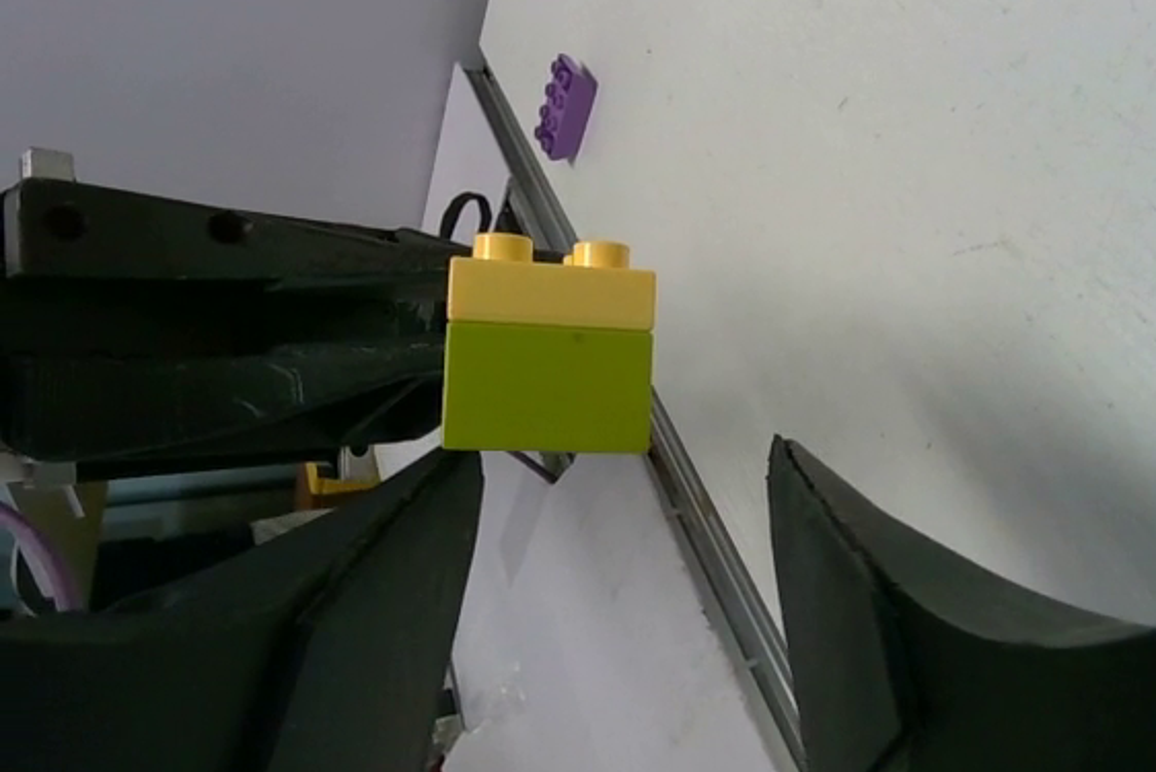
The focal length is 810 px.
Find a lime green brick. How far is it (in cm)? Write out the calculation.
Pixel: (527, 388)
Edge pixels: (446, 385), (651, 394)
Size in the image = √((651 − 446)² + (394 − 385)²) = 205 px
Real size ≈ 3.1 cm
Depth = focal length × real size ÷ size in the image = 810 × 3.1 ÷ 205 = 12.2 cm
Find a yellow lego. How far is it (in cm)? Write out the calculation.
Pixel: (496, 285)
Edge pixels: (448, 276), (654, 286)
Size in the image = √((654 − 448)² + (286 − 276)²) = 206 px
Real size ≈ 3.1 cm
Depth = focal length × real size ÷ size in the image = 810 × 3.1 ÷ 206 = 12.2 cm
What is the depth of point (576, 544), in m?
0.577
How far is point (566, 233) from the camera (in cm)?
59.1
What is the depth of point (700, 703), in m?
0.443
